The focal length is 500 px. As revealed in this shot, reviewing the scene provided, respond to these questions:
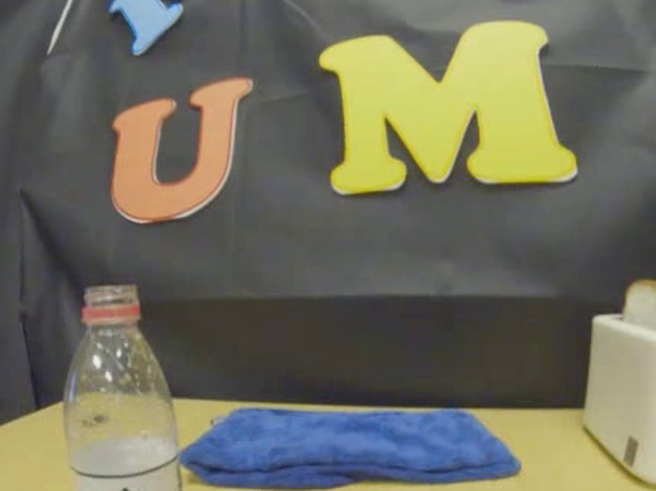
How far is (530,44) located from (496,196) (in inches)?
11.87

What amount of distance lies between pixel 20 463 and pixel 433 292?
2.006ft

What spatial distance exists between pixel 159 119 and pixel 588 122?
76.9 centimetres

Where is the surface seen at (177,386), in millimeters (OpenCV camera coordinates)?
(-273, 277, 806)

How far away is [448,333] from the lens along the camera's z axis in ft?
2.14

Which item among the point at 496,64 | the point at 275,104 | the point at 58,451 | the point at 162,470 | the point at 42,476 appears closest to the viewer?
the point at 162,470

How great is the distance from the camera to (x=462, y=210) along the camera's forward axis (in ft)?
2.21

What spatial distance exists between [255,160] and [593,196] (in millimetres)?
529

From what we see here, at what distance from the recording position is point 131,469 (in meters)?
0.19

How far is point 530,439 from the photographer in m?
0.50

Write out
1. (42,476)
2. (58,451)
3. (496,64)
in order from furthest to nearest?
(496,64)
(58,451)
(42,476)

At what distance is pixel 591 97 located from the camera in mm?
608

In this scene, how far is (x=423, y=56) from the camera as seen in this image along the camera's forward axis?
28.99 inches

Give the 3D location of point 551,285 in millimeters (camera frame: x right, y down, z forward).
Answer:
(298, 46, 605)

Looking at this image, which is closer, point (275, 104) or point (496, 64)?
point (496, 64)

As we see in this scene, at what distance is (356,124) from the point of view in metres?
0.76

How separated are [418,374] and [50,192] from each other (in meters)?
0.86

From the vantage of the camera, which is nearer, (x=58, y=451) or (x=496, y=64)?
(x=58, y=451)

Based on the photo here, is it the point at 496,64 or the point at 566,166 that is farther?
the point at 496,64

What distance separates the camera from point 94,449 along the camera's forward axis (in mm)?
191

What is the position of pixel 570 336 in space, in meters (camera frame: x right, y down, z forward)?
(0.330, 0.122, 0.591)

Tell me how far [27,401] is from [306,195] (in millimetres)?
764

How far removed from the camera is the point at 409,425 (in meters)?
0.52
